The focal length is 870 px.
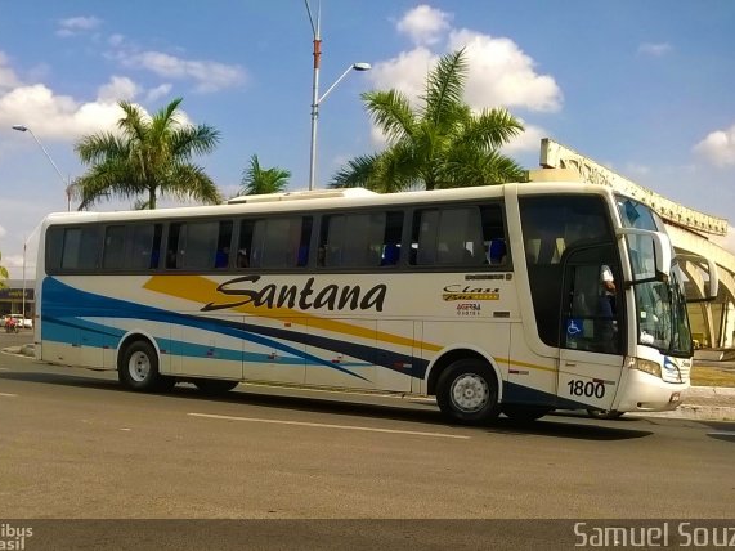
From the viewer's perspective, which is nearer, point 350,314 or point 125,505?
point 125,505

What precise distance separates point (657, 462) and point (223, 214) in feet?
29.6

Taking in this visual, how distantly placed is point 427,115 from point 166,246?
32.9 feet

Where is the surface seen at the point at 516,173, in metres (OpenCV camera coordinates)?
(3.95, -2.71, 23.00)

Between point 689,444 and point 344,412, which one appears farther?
point 344,412

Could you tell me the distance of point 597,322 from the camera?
1189cm

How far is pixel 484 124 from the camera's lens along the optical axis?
23.5 m

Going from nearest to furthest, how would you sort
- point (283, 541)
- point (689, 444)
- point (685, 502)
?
point (283, 541)
point (685, 502)
point (689, 444)

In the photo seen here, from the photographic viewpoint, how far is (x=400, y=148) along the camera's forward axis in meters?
23.6

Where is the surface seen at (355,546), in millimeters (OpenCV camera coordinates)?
(-77, 1788, 5722)

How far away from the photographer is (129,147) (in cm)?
2845

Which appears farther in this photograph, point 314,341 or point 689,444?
point 314,341

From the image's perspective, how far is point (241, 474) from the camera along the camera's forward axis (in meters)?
8.07

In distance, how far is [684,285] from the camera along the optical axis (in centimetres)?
1291

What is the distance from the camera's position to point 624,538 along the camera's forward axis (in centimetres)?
604

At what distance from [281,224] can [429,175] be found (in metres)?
9.14

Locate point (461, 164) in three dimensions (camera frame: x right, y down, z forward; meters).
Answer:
(2.48, -2.94, 22.93)

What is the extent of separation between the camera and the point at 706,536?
6.16 metres

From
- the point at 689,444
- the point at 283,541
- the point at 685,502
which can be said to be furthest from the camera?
the point at 689,444

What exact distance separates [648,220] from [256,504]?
321 inches

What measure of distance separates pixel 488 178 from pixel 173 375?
10.2m

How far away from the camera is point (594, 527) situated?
6329 mm

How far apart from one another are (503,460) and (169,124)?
72.2 ft
